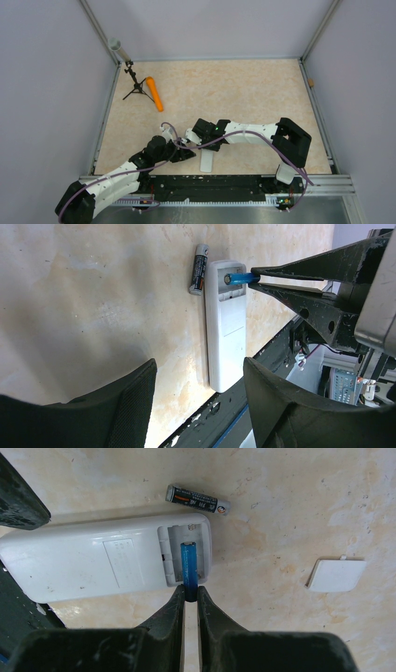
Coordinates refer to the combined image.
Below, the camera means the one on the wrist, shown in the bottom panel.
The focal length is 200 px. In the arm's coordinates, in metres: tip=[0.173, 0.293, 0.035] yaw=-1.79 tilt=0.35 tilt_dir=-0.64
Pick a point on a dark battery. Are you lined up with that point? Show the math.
Dark battery: pixel (197, 500)
Where the gripper would land: (189, 572)
Error right in the image ≈ 0.004 m
Error up in the image ≈ 0.061 m
Image right, in the arm's axes = (cos(yaw), sin(yaw)) = (cos(-1.79), sin(-1.79)) = (-0.217, -0.976)
Image up, in the arm's axes = (-sin(yaw), cos(yaw)) = (0.976, -0.217)
Move = error right × image right + error up × image up = 0.004 × (-0.217, -0.976) + 0.061 × (0.976, -0.217) = (0.059, -0.017) m
Goal = tip + move = (0.173, 0.293) + (0.059, -0.017) = (0.232, 0.276) m
Length of the move = √(0.059² + (-0.017)²) = 0.061 m
Lined up (within 0.02 m)? 0.061 ≥ 0.02, so no
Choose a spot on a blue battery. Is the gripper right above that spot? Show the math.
Blue battery: pixel (189, 567)
Where the gripper would land: (189, 572)
Error right in the image ≈ -0.004 m
Error up in the image ≈ 0.023 m
Image right, in the arm's axes = (cos(yaw), sin(yaw)) = (cos(-1.79), sin(-1.79)) = (-0.217, -0.976)
Image up, in the arm's axes = (-sin(yaw), cos(yaw)) = (0.976, -0.217)
Move = error right × image right + error up × image up = -0.004 × (-0.217, -0.976) + 0.023 × (0.976, -0.217) = (0.023, -0.001) m
Goal = tip + move = (0.173, 0.293) + (0.023, -0.001) = (0.196, 0.292) m
Length of the move = √(0.023² + (-0.001)²) = 0.023 m
Lined up (within 0.02 m)? 0.023 ≥ 0.02, so no
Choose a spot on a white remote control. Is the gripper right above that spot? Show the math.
White remote control: pixel (93, 562)
Where the gripper would land: (189, 572)
Error right in the image ≈ -0.066 m
Error up in the image ≈ 0.025 m
Image right, in the arm's axes = (cos(yaw), sin(yaw)) = (cos(-1.79), sin(-1.79)) = (-0.217, -0.976)
Image up, in the arm's axes = (-sin(yaw), cos(yaw)) = (0.976, -0.217)
Move = error right × image right + error up × image up = -0.066 × (-0.217, -0.976) + 0.025 × (0.976, -0.217) = (0.039, 0.059) m
Goal = tip + move = (0.173, 0.293) + (0.039, 0.059) = (0.212, 0.352) m
Length of the move = √(0.039² + 0.059²) = 0.071 m
Lined up (within 0.02 m)? 0.071 ≥ 0.02, so no
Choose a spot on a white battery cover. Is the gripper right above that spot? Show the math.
White battery cover: pixel (336, 574)
Where the gripper would land: (189, 572)
Error right in the image ≈ 0.134 m
Error up in the image ≈ -0.010 m
Image right, in the arm's axes = (cos(yaw), sin(yaw)) = (cos(-1.79), sin(-1.79)) = (-0.217, -0.976)
Image up, in the arm's axes = (-sin(yaw), cos(yaw)) = (0.976, -0.217)
Move = error right × image right + error up × image up = 0.134 × (-0.217, -0.976) + (-0.010) × (0.976, -0.217) = (-0.039, -0.129) m
Goal = tip + move = (0.173, 0.293) + (-0.039, -0.129) = (0.134, 0.164) m
Length of the move = √((-0.039)² + (-0.129)²) = 0.135 m
Lined up (within 0.02 m)? 0.135 ≥ 0.02, so no
